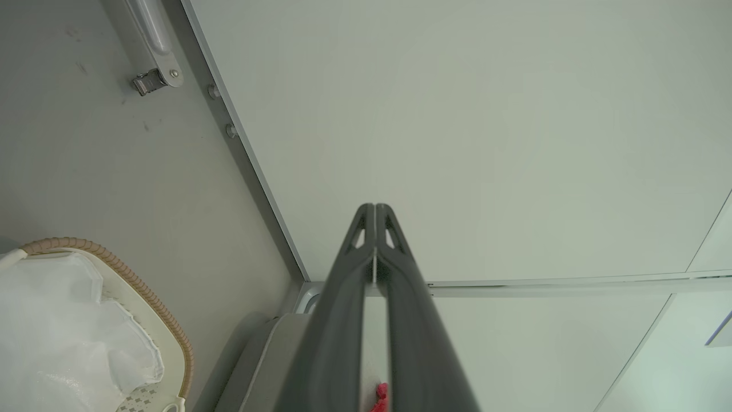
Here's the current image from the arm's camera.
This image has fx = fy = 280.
Operator: Measure the point at (x=140, y=24) to the pale wall panel at pixel (x=486, y=142), straight line.
Robot: Roughly 67.4 centimetres
Operator: Camera distance of the point at (x=264, y=94)?
Robot: Roughly 61.4 centimetres
Operator: I'd like the distance from the camera to the pale wall panel at pixel (x=486, y=142).
Robot: Roughly 60.2 centimetres
Operator: At what distance from the camera does the point at (x=612, y=384) appear?
Robot: Roughly 97.9 centimetres
Operator: Say the depth of the point at (x=192, y=316).
Robot: Roughly 56.7 centimetres
